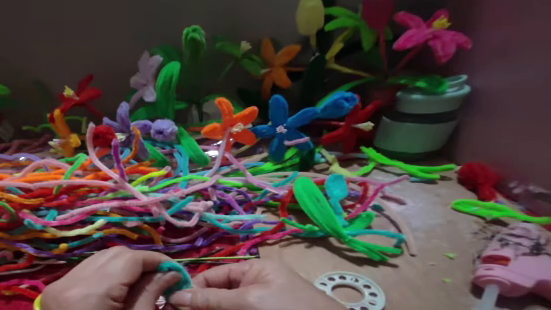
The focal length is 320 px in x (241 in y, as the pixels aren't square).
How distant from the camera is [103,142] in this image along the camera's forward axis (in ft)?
1.06

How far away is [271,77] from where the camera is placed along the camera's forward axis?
0.51 m

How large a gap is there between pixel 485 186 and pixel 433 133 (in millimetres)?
109

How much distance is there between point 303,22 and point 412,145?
22.8 cm

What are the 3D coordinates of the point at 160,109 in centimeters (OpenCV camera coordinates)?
(-14.2, -7.8, 41.2)

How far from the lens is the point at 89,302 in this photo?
0.11 meters

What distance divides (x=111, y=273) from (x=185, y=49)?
352 millimetres

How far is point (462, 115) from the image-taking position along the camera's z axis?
0.48m

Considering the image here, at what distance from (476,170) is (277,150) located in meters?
0.21

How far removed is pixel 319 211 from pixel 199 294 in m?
0.17

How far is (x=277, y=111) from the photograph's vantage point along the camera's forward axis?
43.0 cm

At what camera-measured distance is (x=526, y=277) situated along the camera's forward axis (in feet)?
0.87

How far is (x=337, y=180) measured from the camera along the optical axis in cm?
37.7

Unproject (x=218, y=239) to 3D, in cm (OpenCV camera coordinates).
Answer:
(-5.4, 11.1, 31.3)

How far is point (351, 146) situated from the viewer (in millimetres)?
481

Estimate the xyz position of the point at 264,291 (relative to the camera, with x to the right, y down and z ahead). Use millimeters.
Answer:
(-2, 93, 156)

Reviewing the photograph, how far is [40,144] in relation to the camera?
1.409 feet
